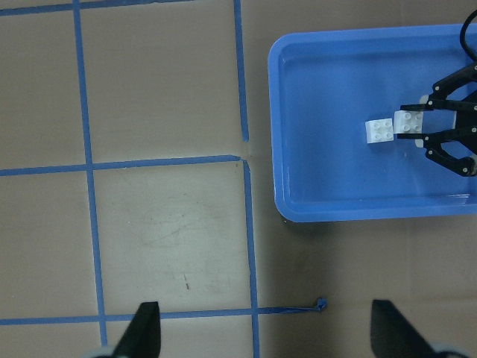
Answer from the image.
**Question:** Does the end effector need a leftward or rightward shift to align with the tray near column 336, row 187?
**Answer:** right

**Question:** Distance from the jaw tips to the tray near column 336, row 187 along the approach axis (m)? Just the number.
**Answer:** 0.365

